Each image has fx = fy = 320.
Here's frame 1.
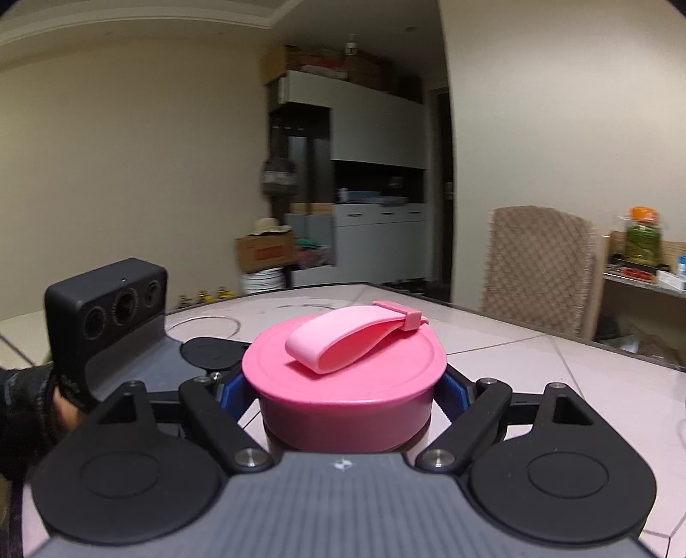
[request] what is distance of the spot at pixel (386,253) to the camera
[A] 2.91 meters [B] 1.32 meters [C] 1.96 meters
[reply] [A] 2.91 meters
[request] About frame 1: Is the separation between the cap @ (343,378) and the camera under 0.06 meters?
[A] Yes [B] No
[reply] [B] No
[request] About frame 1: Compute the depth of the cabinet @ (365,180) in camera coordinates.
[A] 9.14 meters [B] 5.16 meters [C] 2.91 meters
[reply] [C] 2.91 meters
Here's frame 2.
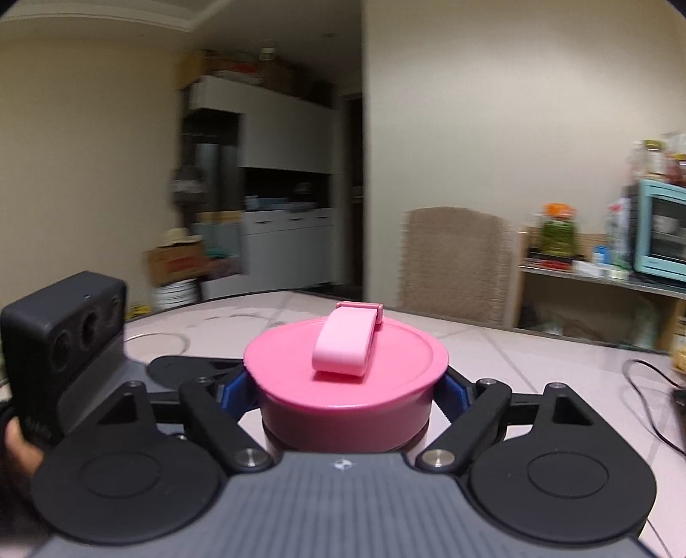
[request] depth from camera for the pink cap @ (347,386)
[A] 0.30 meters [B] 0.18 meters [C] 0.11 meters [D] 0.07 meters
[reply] [C] 0.11 meters
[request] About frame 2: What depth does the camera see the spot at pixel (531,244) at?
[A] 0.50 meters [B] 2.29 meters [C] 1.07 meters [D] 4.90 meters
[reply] [C] 1.07 meters
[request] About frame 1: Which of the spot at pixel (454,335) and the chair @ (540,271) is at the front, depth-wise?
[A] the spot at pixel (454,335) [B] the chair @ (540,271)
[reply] [A] the spot at pixel (454,335)
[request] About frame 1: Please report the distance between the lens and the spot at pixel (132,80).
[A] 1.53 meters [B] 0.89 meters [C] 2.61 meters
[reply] [A] 1.53 meters
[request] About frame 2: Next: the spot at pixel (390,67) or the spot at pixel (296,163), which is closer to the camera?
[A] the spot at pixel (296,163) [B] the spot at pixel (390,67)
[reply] [B] the spot at pixel (390,67)
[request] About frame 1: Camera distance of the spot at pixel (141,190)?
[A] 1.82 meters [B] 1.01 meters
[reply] [A] 1.82 meters
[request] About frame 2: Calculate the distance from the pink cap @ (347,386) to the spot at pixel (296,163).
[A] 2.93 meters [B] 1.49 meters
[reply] [A] 2.93 meters
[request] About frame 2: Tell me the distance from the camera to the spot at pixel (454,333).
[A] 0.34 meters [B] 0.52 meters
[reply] [B] 0.52 meters
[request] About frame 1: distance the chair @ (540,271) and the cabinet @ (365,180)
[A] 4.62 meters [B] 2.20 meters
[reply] [B] 2.20 meters
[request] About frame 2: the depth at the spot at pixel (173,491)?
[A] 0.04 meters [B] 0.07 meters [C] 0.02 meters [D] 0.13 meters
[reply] [A] 0.04 meters
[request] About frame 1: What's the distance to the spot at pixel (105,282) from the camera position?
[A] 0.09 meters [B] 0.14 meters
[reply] [B] 0.14 meters
